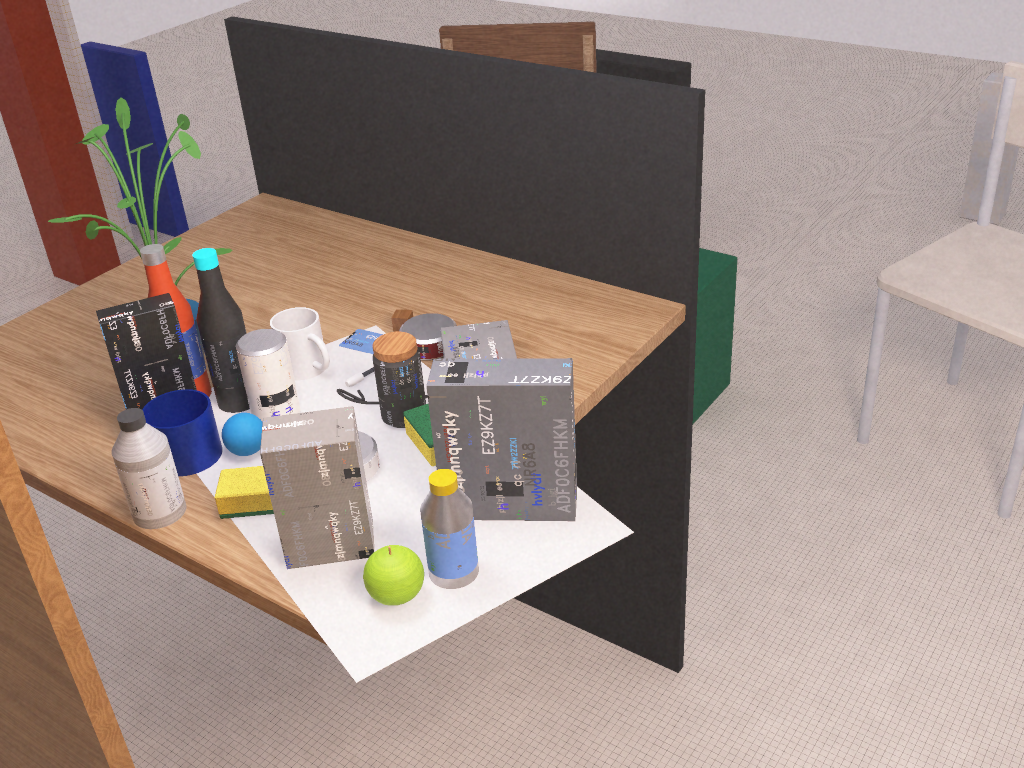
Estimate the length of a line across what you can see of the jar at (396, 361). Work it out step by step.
Actual span ~ 10.3 cm
Edges: (392, 332), (403, 410)
Span in pixels = sqrt((403 - 392)**2 + (410 - 332)**2) = 79 px
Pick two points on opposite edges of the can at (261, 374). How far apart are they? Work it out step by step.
Actual span ~ 6.5 cm
Edges: (243, 379), (291, 368)
Span in pixels = sqrt((291 - 243)**2 + (379 - 368)**2) = 49 px
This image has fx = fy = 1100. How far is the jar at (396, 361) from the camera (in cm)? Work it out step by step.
Depth = focal length * actual span / span in pixels = 1100 * 10.3 / 79 = 143.4 cm
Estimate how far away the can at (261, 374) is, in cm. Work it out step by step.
Depth = focal length * actual span / span in pixels = 1100 * 6.5 / 49 = 145.9 cm
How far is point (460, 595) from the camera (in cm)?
120.2
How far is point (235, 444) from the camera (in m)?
1.406
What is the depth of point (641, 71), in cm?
338.1
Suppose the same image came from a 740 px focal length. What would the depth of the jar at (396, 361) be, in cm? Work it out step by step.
Depth = focal length * actual span / span in pixels = 740 * 10.3 / 79 = 96.5 cm
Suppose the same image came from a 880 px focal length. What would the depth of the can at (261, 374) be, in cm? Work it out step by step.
Depth = focal length * actual span / span in pixels = 880 * 6.5 / 49 = 116.7 cm
